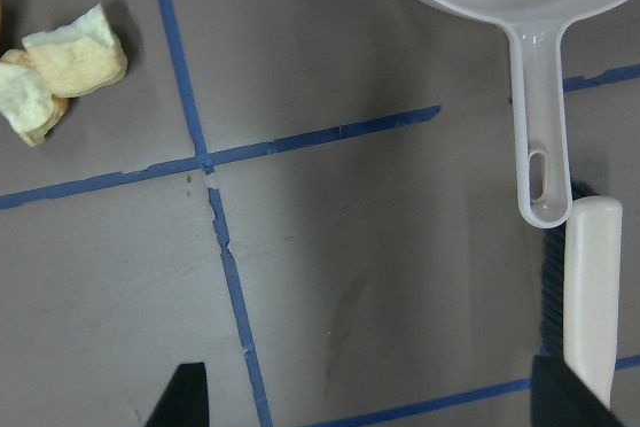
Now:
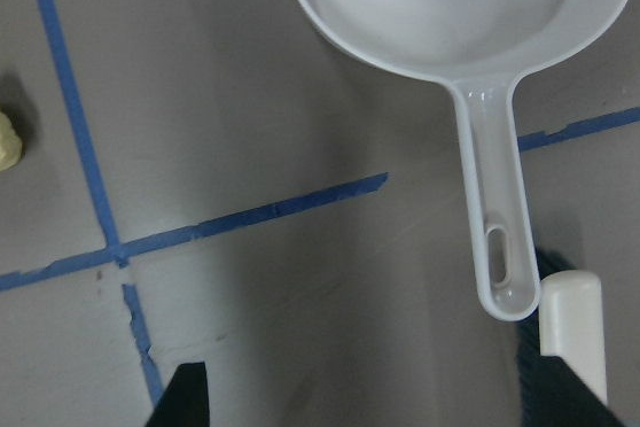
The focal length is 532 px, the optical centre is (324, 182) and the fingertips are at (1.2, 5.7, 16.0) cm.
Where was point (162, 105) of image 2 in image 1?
[247, 33]
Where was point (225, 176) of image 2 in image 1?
[299, 100]
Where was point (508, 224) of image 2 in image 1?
[548, 150]
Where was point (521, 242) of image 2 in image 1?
[558, 166]
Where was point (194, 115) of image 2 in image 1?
[274, 44]
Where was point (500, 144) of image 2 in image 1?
[547, 81]
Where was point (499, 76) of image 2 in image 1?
[550, 21]
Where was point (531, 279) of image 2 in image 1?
[564, 196]
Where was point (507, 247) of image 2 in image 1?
[545, 169]
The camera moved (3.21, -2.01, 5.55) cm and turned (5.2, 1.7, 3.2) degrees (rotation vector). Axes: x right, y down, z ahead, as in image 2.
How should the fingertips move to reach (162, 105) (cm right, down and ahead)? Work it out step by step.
In image 1: (247, 33)
Lens distortion: small
With the camera's turn undone = (247, 33) rotated by (-5.2, -1.7, -3.2) degrees = (226, 88)
Parallax in x = 226 − 162 = 64 px
Pixels from centre = 226 − 324 = -98 px
Depth = (focal length × move right − pixels from centre × move ahead) / parallax = (532 × 3.21 − (-98) × 5.55) / 64 = (1707.72 − (-543.9)) / 64 = 2251.62 / 64 = 35.2 cm
Right of the camera = (x − centre x) × depth / focal length = (162 − 324) × 35.2 / 532 = -10.7 cm
Down from the camera = (y − centre y) × depth / focal length = (105 − 182) × 35.2 / 532 = -5.1 cm
From the fingertips = (right, down, depth) − fingertips = (-10.7, -5.1, 35.2) − (1.2, 5.7, 16.0) = (-11.9, -10.8, 19.2) cm
Between the fingers? no
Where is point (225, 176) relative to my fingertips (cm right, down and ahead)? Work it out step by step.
In image 1: (299, 100)
Lens distortion: small
With the camera's turn undone = (299, 100) rotated by (-5.2, -1.7, -3.2) degrees = (280, 151)
Parallax in x = 280 − 225 = 55 px
Pixels from centre = 280 − 324 = -44 px
Depth = (focal length × move right − pixels from centre × move ahead) / parallax = (532 × 3.21 − (-44) × 5.55) / 55 = (1707.72 − (-244.2)) / 55 = 1951.92 / 55 = 35.5 cm
Right of the camera = (x − centre x) × depth / focal length = (225 − 324) × 35.5 / 532 = -6.6 cm
Down from the camera = (y − centre y) × depth / focal length = (176 − 182) × 35.5 / 532 = -0.4 cm
From the fingertips = (right, down, depth) − fingertips = (-6.6, -0.4, 35.5) − (1.2, 5.7, 16.0) = (-7.8, -6.1, 19.5) cm
Between the fingers? no
